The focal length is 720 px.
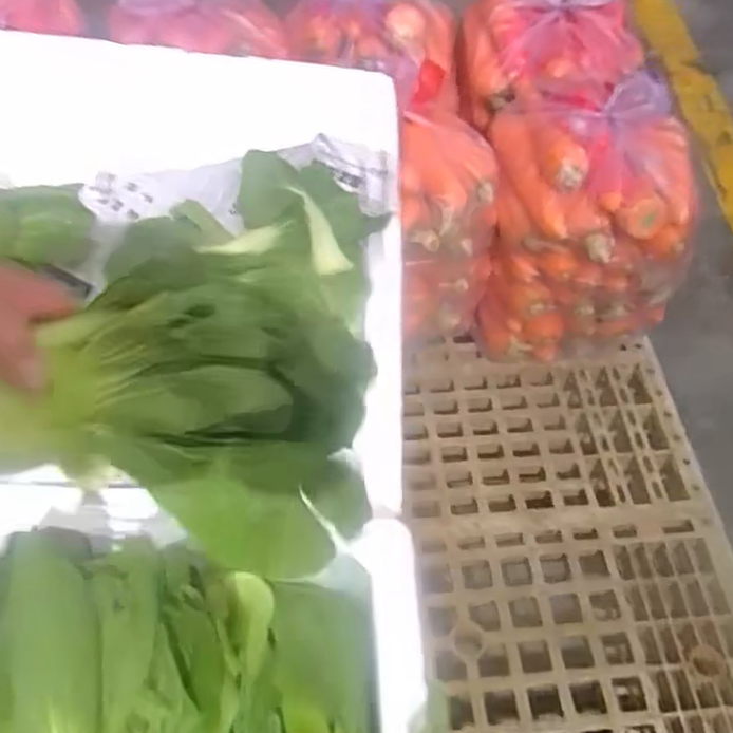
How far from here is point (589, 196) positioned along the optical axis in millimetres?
765

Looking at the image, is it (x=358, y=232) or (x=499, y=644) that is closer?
(x=358, y=232)

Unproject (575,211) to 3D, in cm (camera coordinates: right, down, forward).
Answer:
(22.6, -16.8, 78.0)

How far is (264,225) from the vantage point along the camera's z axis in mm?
650

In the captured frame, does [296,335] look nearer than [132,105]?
Yes

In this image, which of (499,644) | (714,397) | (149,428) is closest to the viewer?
(149,428)

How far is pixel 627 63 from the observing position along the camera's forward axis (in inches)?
37.69

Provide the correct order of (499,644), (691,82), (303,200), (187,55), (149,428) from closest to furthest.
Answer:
(149,428) < (303,200) < (187,55) < (499,644) < (691,82)

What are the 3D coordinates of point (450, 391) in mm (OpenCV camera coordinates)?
(113, 33, 970)

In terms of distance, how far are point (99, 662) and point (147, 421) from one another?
18.0 cm

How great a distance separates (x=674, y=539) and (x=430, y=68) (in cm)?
61.6

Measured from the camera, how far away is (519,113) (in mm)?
869

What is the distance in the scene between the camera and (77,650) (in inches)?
16.84

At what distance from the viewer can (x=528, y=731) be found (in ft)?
2.364

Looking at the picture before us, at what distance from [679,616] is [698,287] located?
0.674 m

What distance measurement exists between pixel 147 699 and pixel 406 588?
183mm

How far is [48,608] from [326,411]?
0.229 meters

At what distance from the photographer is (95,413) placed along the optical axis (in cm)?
34.1

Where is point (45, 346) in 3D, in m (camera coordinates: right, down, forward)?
(-0.154, -0.009, 0.346)

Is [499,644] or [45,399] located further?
[499,644]

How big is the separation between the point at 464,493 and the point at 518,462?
3.34 inches

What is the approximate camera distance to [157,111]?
742 millimetres

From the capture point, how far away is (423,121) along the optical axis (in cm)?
81.0
